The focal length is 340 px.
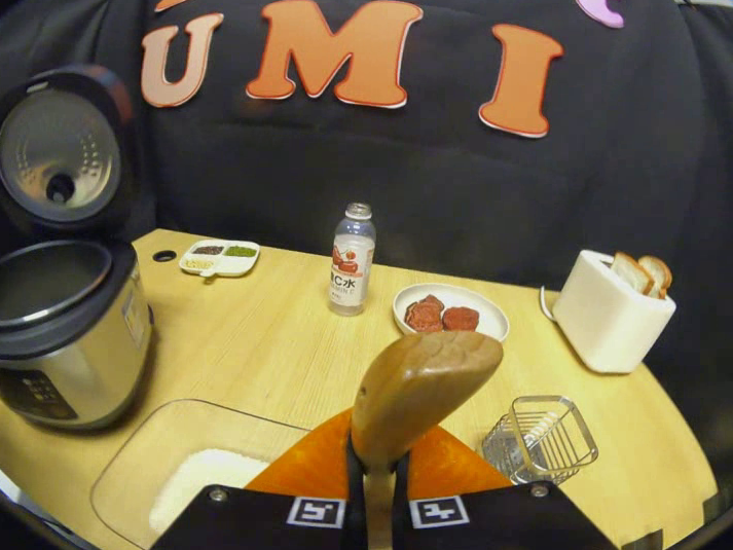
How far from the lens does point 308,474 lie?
88 millimetres

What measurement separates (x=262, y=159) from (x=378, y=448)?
707mm

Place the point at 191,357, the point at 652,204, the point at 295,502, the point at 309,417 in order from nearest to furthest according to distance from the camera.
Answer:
the point at 295,502
the point at 309,417
the point at 191,357
the point at 652,204

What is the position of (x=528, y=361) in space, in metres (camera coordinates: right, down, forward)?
(0.246, 0.151, 0.444)

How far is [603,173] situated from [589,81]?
246 millimetres

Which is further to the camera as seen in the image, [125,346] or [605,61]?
[605,61]

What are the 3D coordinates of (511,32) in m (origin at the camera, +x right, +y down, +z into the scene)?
(0.297, -0.565, 0.449)

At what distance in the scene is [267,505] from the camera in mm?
64

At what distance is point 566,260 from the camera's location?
2.244ft

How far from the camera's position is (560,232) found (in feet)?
2.15

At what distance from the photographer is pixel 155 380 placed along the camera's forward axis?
0.32 meters

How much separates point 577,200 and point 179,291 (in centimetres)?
84.2

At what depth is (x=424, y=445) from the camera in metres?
0.11

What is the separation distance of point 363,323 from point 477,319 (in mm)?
189

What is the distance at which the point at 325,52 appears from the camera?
520 millimetres

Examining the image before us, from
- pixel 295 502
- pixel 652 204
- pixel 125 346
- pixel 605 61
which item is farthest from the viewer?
pixel 652 204

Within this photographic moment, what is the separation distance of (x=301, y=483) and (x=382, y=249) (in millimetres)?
667

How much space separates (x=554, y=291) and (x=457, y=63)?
609mm

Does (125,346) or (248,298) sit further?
(248,298)

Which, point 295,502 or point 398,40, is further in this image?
point 398,40

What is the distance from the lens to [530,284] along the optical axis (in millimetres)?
727

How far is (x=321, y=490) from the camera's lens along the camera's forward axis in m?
0.08

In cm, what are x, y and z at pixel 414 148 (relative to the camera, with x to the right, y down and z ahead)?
(9.6, -28.7, 61.2)
